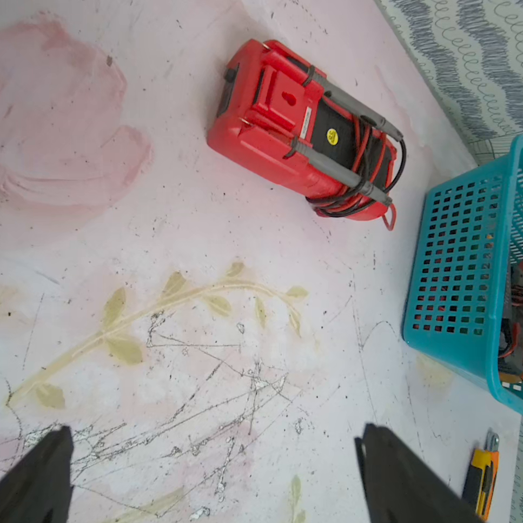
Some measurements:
(1) How far must I translate sideways so my jaws align with the teal basket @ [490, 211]? Measure in centimeters. A rough figure will do.
Solution: 29cm right
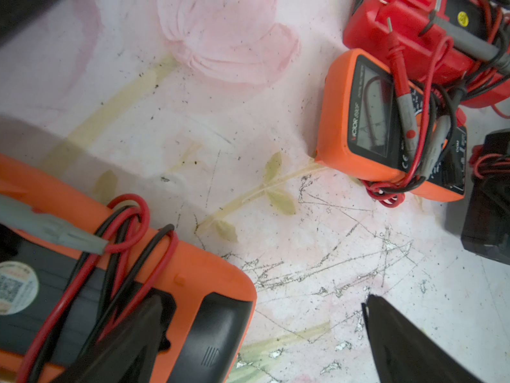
(2) How far must I translate sideways so my jaws align with the orange multimeter @ [359, 148]? Measure in centimeters. A rough figure will do.
Solution: 7cm right
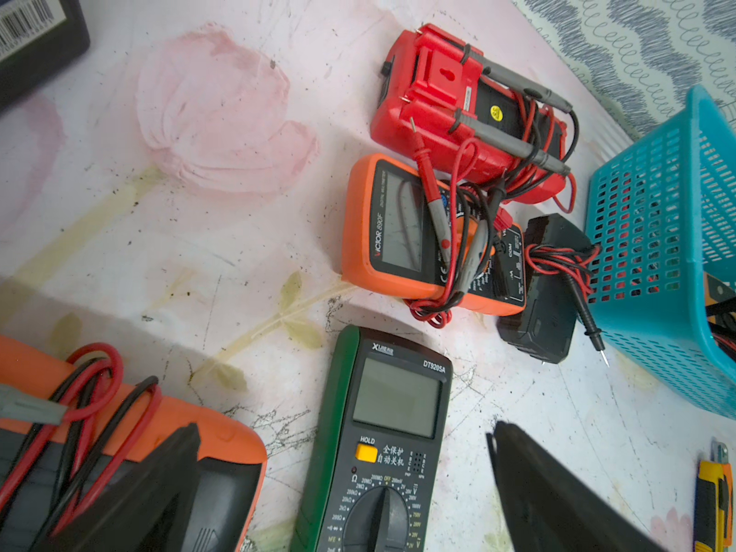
(3) How far must I translate sideways so my jaws align with the orange multimeter @ [391, 261]? Measure in centimeters. A rough figure will do.
Solution: 3cm right
